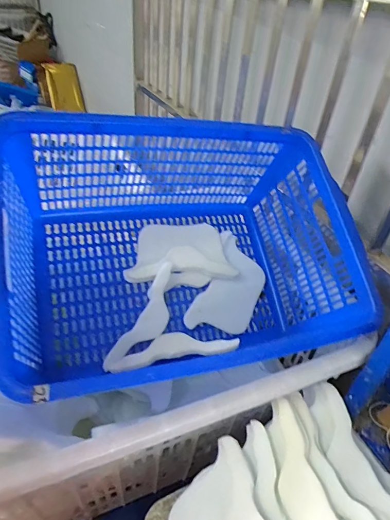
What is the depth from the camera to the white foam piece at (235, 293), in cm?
75.4
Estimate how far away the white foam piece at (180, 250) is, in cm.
74.2
